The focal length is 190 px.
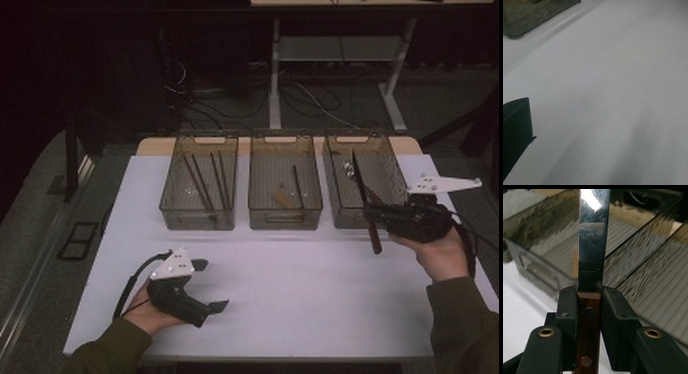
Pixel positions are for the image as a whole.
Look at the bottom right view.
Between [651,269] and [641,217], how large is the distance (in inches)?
7.30

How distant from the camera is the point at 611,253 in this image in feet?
0.780

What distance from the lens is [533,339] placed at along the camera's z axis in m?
0.061

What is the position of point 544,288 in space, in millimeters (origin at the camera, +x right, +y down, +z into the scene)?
(-76, 11, 283)

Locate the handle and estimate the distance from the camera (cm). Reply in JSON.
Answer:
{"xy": [585, 327], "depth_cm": 8.9}

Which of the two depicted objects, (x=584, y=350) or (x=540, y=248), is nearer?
(x=584, y=350)

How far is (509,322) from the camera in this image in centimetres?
25.6

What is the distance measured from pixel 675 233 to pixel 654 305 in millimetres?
99

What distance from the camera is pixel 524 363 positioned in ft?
0.166

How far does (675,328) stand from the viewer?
25.4cm

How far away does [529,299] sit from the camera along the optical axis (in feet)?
0.937

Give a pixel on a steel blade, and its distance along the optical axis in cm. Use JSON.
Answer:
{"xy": [594, 234], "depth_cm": 8.5}

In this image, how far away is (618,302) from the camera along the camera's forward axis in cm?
8.4

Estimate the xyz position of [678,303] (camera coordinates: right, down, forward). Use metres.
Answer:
(0.111, 0.031, 0.280)

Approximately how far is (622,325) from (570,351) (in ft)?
0.070

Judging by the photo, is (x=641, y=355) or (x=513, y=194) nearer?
(x=641, y=355)

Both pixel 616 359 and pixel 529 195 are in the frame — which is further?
pixel 529 195

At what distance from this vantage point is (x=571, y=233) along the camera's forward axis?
39.4 centimetres
